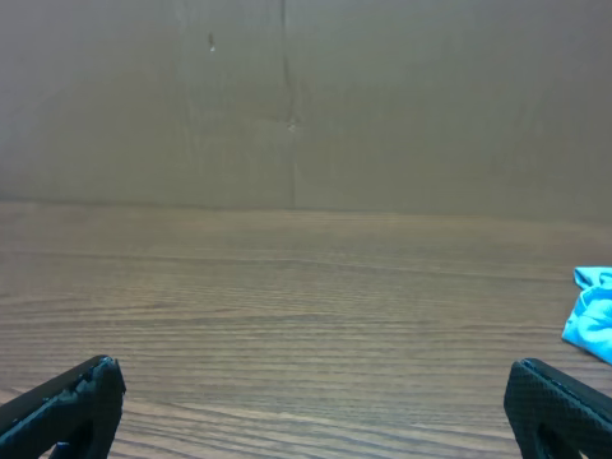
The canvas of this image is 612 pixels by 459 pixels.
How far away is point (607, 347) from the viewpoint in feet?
1.11

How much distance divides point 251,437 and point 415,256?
300mm

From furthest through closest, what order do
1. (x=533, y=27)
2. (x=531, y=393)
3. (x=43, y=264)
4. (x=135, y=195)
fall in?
(x=135, y=195), (x=43, y=264), (x=533, y=27), (x=531, y=393)

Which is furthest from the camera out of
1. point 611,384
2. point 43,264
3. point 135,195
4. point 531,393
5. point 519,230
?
point 135,195

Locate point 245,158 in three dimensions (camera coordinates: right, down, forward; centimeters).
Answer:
(-9.1, -10.7, 62.4)

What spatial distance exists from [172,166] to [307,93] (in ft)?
0.79

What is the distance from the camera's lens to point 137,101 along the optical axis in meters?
0.61

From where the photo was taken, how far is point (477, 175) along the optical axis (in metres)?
0.58

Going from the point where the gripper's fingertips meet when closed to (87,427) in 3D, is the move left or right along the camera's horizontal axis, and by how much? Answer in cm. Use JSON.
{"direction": "left", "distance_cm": 4.5}

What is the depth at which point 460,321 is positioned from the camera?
39.6 cm

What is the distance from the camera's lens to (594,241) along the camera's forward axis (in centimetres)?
52.8

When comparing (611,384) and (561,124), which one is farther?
(561,124)

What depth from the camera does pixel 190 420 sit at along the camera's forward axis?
12.05 inches

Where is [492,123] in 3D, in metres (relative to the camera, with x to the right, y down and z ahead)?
(0.250, -0.142, 0.546)

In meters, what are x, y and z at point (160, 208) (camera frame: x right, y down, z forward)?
(-0.237, -0.034, 0.676)

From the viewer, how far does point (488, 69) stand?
519 mm

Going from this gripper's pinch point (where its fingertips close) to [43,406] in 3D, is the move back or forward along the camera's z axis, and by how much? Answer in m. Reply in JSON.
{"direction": "back", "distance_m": 0.025}

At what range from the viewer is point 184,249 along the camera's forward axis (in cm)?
54.7

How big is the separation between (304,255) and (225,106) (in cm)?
24.8

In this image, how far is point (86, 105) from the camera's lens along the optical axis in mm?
625

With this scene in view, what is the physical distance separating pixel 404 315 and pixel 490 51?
35.1 centimetres

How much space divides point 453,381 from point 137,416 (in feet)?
0.81

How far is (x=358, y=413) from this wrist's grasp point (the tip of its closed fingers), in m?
0.24

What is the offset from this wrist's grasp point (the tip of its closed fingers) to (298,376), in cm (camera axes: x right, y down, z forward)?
(-0.7, 8.7, 24.6)

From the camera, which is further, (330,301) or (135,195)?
(135,195)

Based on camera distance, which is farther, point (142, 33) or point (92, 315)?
point (142, 33)

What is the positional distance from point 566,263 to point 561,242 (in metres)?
0.06
